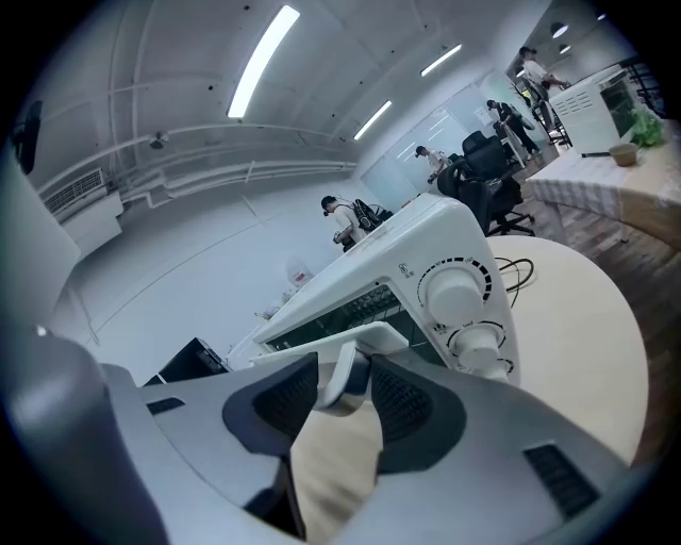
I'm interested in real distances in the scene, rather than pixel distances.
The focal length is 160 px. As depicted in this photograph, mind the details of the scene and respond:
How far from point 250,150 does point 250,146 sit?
0.126 metres

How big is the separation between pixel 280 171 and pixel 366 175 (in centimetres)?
333.7

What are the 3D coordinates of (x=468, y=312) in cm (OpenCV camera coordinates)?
(8.5, 2.6, 9.4)

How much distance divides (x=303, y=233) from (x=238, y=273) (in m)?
1.451

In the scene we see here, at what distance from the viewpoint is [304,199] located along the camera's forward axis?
3483 mm

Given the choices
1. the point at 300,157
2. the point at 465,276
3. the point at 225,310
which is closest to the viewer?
the point at 465,276

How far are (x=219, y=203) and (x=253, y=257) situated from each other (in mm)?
1166

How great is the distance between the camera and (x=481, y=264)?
3.46 inches

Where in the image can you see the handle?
(338,373)

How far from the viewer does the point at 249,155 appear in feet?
8.277

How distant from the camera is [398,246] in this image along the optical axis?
107 mm

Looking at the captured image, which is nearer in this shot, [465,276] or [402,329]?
[465,276]

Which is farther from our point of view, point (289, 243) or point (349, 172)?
point (349, 172)

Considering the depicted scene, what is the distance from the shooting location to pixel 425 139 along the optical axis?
367.3 centimetres

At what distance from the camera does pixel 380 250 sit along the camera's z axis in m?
0.117

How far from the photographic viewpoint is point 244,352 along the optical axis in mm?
899

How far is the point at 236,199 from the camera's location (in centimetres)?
238.9

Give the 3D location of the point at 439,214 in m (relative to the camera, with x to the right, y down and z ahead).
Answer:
(0.058, -0.037, 0.088)
